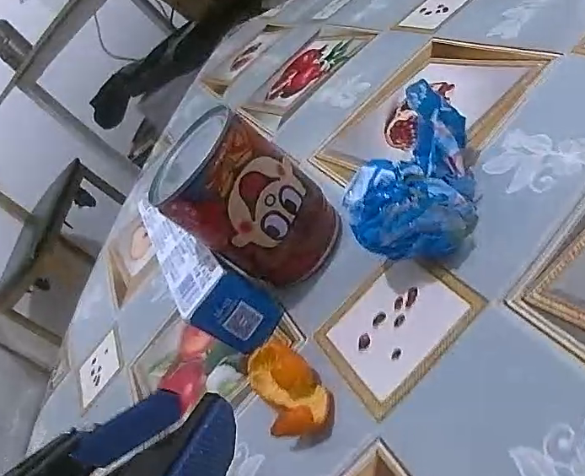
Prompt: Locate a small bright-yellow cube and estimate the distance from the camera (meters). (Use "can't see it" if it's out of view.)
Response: can't see it

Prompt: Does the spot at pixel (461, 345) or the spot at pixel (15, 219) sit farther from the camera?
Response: spot at pixel (15, 219)

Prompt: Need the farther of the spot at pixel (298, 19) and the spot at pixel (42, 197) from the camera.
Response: spot at pixel (42, 197)

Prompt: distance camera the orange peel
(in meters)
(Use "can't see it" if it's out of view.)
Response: 0.230

